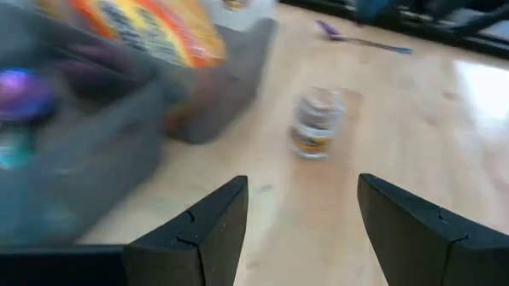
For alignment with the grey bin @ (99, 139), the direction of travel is left.
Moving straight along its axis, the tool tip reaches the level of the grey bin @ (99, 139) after 4.5 cm.
